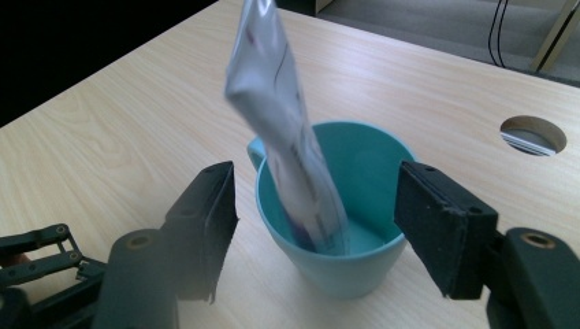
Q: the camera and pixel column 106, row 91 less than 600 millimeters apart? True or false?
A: true
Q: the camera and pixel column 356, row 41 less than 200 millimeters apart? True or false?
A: false
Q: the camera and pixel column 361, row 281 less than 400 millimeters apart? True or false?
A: true
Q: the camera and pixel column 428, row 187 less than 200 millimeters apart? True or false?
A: true
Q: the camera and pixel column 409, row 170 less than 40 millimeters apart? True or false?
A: false
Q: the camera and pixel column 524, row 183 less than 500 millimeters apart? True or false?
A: true
